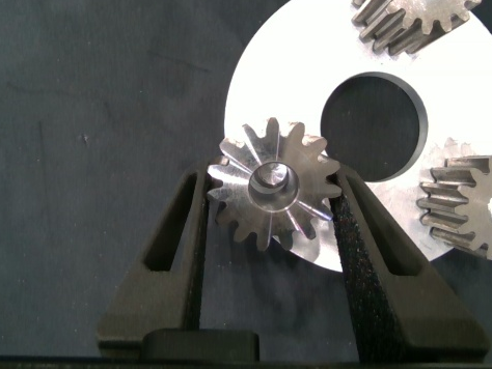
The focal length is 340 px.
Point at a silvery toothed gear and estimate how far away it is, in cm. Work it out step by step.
Location: (487, 201)
Endpoints: (485, 256), (489, 157)
Size in the image = √((489 - 485)² + (256 - 157)²) = 99 px
Real size ≈ 4.1 cm
Depth = focal length · real size / size in the image = 340 · 4.1 / 99 = 14.1 cm
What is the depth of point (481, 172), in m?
0.14
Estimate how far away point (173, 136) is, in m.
0.16
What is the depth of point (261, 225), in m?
0.11
